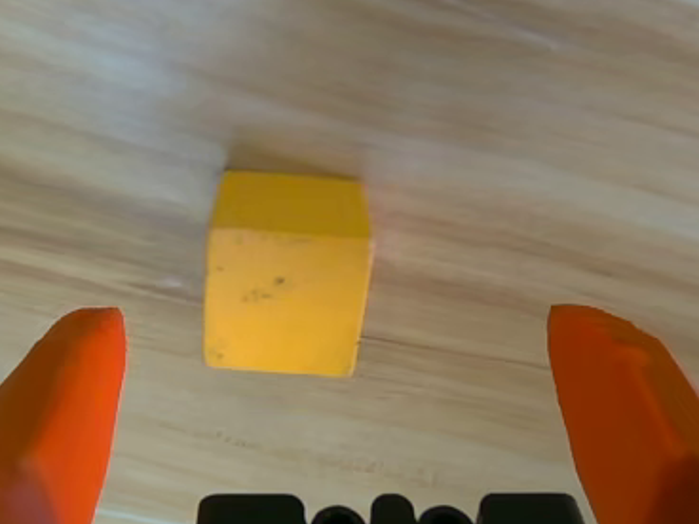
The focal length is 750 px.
<question>What's the z-distance of pixel (396, 42) from the camera? Report lengths in m.</question>
<answer>0.193m</answer>
<question>What's the z-distance of pixel (665, 59) from the camera? Report lengths in m.</question>
<answer>0.199m</answer>
<question>What's the z-distance of pixel (181, 230) from the camera? Report lengths in m.</question>
<answer>0.213m</answer>
<question>What's the z-distance of pixel (261, 158) from the camera? Report lengths in m.</question>
<answer>0.205m</answer>
<question>What's the z-distance of pixel (204, 31) from the camera? Report lengths in m.</question>
<answer>0.188m</answer>
<question>What's the z-distance of pixel (413, 213) from the camera? Report lengths in m.</question>
<answer>0.215m</answer>
<question>Checking: how far is pixel (648, 107) from my camera right now? Report lengths in m.</question>
<answer>0.205m</answer>
